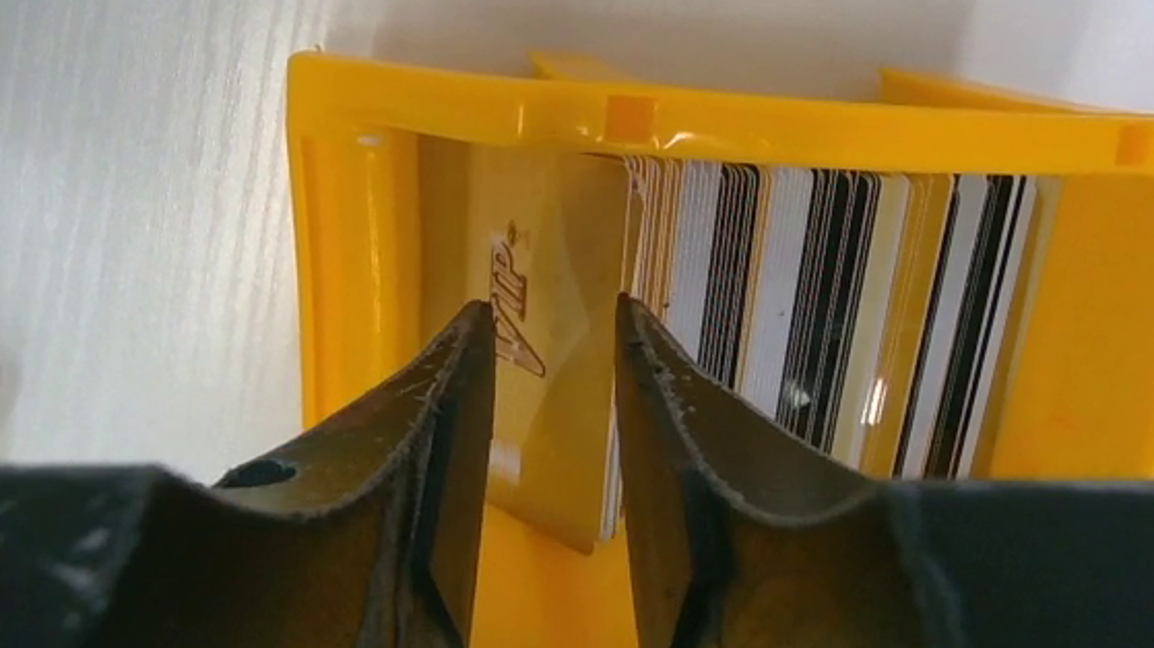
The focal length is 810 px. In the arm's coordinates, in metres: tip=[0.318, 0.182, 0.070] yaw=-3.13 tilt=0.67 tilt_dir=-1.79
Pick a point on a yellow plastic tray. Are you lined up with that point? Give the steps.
Yellow plastic tray: at (1134, 302)
Where the gripper would land if lowered vertically: (542, 287)
Gap right in the picture ≈ 0.116 m
Gap up in the picture ≈ -0.001 m
Picture right, in the arm's axes = (cos(yaw), sin(yaw)) = (cos(-3.13), sin(-3.13)) = (-1.000, -0.012)
Picture up, in the arm's axes = (-sin(yaw), cos(yaw)) = (0.012, -1.000)
Move = gap right × picture right + gap up × picture up = 0.116 × (-1.000, -0.012) + (-0.001) × (0.012, -1.000) = (-0.116, 0.000) m
Target = tip + move = (0.318, 0.182) + (-0.116, 0.000) = (0.202, 0.182) m
Distance to move = √((-0.116)² + 0.000²) = 0.116 m
Lined up (within 0.02 m)? 0.116 ≥ 0.02, so no
